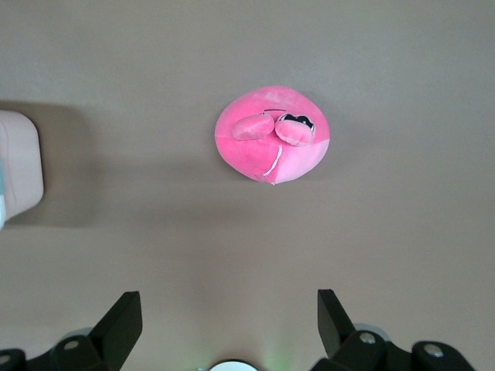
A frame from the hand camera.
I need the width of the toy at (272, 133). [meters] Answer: 0.163
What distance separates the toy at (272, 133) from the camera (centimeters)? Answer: 43.1
